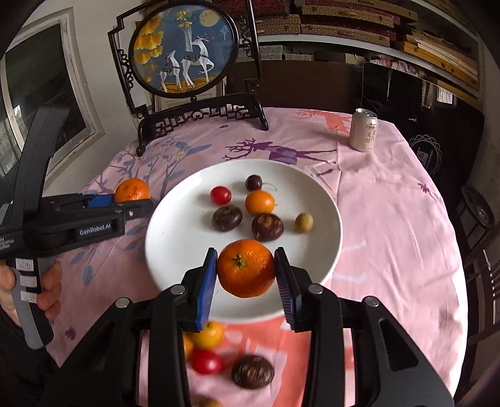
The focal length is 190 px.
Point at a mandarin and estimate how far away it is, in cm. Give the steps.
Location: (245, 263)
Endpoints: (240, 239), (250, 297)
Size in the image = √((250 − 240)² + (297 − 239)²) = 59 px
Actual size ≈ 3.8 cm
Distance = focal length × actual size ÷ size in the image = 190 × 3.8 ÷ 59 = 12.2 cm
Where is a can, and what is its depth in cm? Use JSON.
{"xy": [363, 123], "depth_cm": 33.3}
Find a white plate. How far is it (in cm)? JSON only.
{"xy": [181, 234], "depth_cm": 26.7}
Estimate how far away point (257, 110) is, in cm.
48.9
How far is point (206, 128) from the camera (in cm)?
53.7
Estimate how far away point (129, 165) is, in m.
0.470
